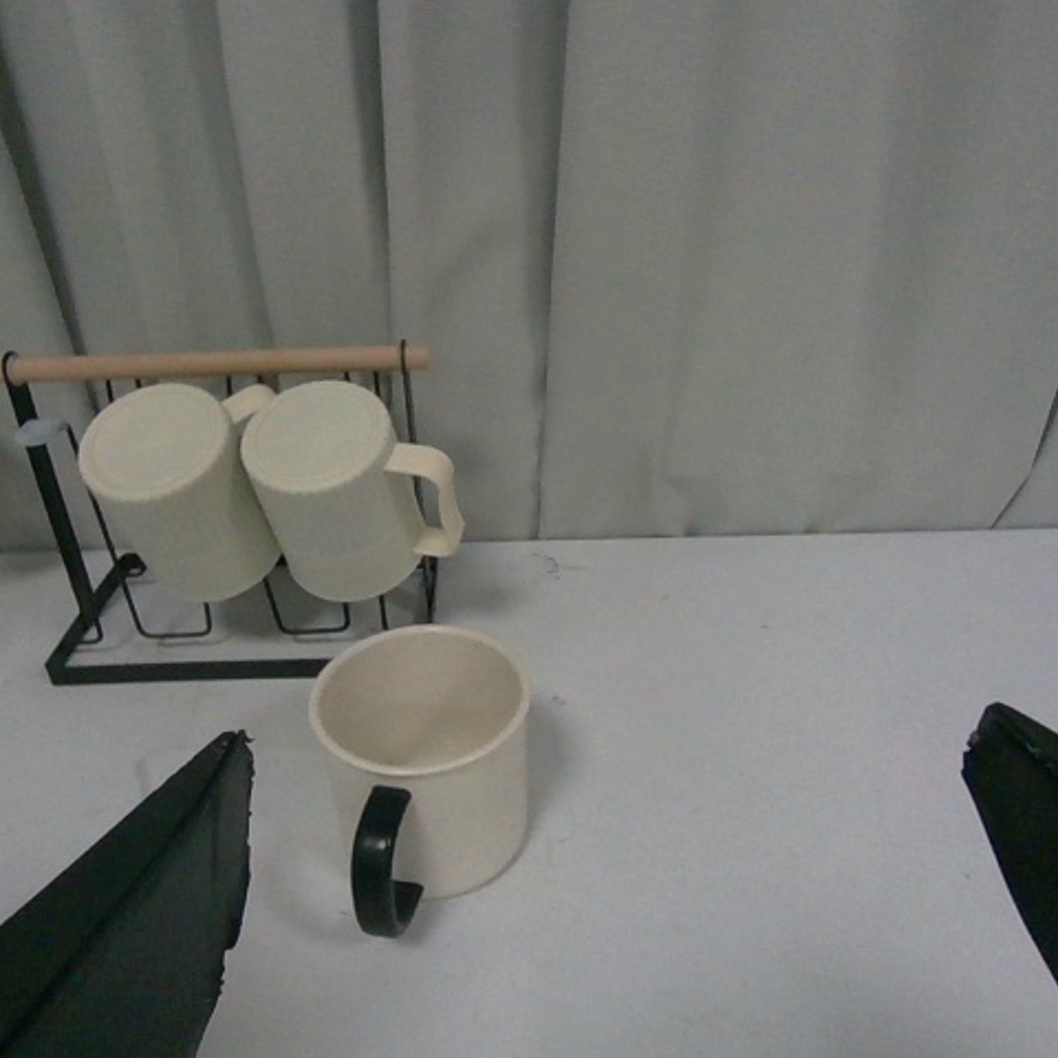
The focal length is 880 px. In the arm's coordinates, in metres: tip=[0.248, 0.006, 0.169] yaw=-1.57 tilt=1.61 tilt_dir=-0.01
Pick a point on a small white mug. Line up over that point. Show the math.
Small white mug: pixel (157, 457)
Spot straight below the gripper: below the image
Gap right in the image ≈ -0.177 m
Gap up in the image ≈ 0.314 m
Image right, in the arm's axes = (cos(yaw), sin(yaw)) = (cos(-1.57), sin(-1.57)) = (0.001, -1.000)
Image up, in the arm's axes = (-sin(yaw), cos(yaw)) = (1.000, 0.001)
Move = gap right × image right + gap up × image up = -0.177 × (0.001, -1.000) + 0.314 × (1.000, 0.001) = (0.314, 0.177) m
Target = tip + move = (0.248, 0.006) + (0.314, 0.177) = (0.562, 0.183) m
Length of the move = √(0.314² + 0.177²) = 0.360 m
Already lined up (within 0.02 m)? 0.360 ≥ 0.02, so no
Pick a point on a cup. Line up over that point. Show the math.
Cup: pixel (417, 710)
Spot straight below the gripper: below the image
Gap right in the image ≈ -0.057 m
Gap up in the image ≈ 0.273 m
Image right, in the arm's axes = (cos(yaw), sin(yaw)) = (cos(-1.57), sin(-1.57)) = (0.001, -1.000)
Image up, in the arm's axes = (-sin(yaw), cos(yaw)) = (1.000, 0.001)
Move = gap right × image right + gap up × image up = -0.057 × (0.001, -1.000) + 0.273 × (1.000, 0.001) = (0.273, 0.057) m
Target = tip + move = (0.248, 0.006) + (0.273, 0.057) = (0.521, 0.063) m
Length of the move = √(0.273² + 0.057²) = 0.279 m
Already lined up (within 0.02 m)? 0.279 ≥ 0.02, so no
